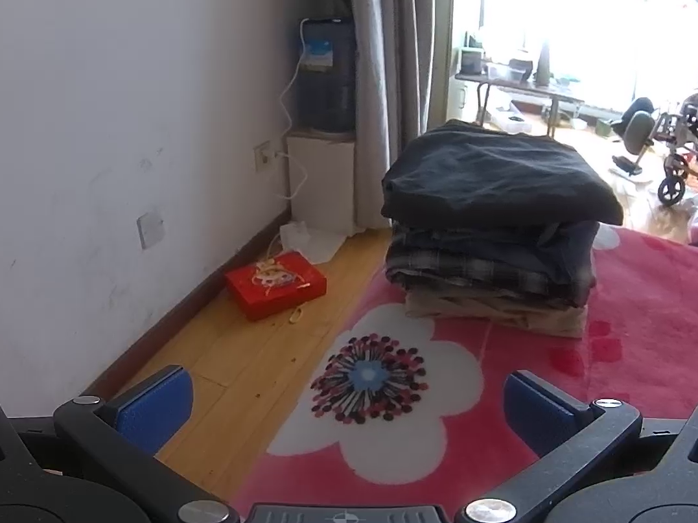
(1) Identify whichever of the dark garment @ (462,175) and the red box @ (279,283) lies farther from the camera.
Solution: the red box
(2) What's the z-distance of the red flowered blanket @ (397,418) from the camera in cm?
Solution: 45.4 cm
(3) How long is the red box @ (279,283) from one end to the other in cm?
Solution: 25.7 cm
